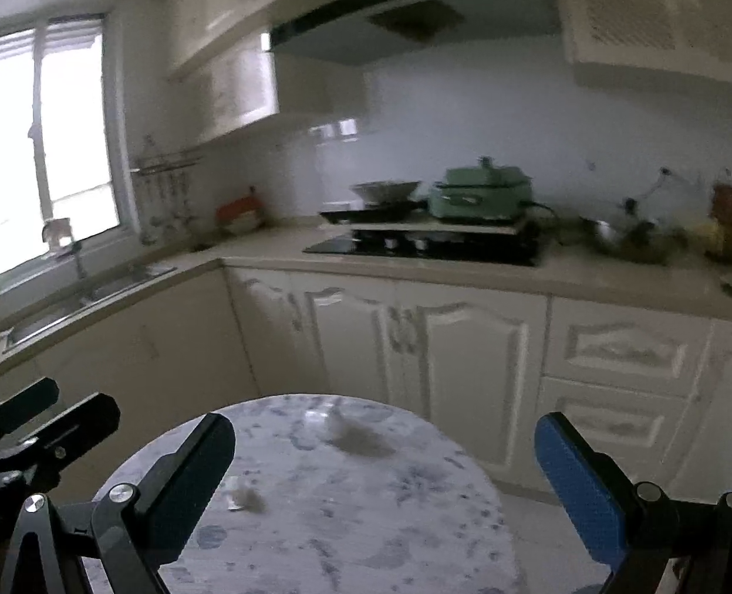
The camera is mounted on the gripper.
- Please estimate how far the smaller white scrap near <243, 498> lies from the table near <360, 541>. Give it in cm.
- 16 cm
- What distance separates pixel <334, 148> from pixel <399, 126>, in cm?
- 36 cm
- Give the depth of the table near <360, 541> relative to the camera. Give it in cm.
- 33 cm
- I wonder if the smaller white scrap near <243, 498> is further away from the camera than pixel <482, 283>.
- no
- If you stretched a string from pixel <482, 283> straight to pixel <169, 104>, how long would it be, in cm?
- 185 cm
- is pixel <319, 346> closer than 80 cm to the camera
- no
